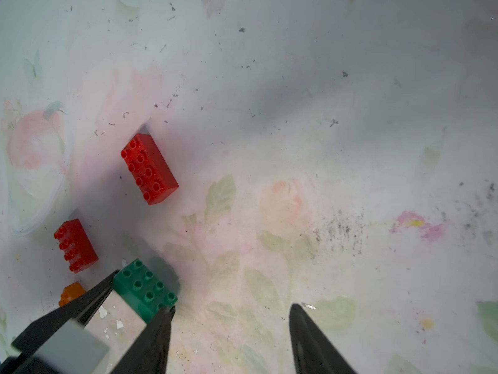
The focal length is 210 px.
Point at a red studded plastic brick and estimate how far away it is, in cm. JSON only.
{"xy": [149, 173], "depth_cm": 21.9}
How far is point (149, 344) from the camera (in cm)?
7.1
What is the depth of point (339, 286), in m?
0.178
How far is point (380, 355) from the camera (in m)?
0.172
